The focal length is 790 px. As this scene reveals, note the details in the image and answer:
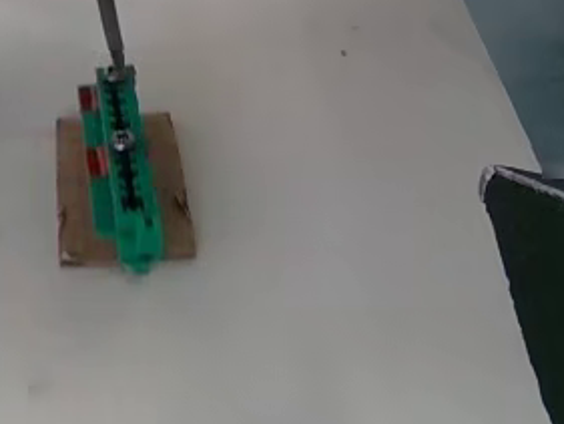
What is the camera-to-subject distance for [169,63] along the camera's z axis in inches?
7.81

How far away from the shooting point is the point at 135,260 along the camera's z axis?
0.155m

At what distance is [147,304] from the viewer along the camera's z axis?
15.6 centimetres

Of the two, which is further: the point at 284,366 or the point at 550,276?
the point at 284,366

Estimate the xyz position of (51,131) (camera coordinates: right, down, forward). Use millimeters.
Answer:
(-55, -19, 179)

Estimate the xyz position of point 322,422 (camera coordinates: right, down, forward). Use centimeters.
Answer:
(0.6, 3.8, 14.8)

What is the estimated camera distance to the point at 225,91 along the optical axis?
19.5 centimetres

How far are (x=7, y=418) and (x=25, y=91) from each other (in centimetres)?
8.3

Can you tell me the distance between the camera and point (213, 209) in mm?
173

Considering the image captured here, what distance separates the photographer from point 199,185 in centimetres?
17.6

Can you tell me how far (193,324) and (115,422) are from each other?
25 millimetres

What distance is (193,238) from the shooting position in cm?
16.6

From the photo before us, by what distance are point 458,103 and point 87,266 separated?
0.103m

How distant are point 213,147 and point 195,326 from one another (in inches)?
1.86

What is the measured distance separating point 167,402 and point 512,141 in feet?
0.352

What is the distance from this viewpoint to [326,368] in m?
0.154

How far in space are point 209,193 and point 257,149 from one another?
0.018 m

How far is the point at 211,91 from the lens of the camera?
0.195 meters

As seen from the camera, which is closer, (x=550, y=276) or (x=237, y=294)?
(x=550, y=276)

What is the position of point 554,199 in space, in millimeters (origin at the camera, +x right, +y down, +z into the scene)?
(29, -1, 90)
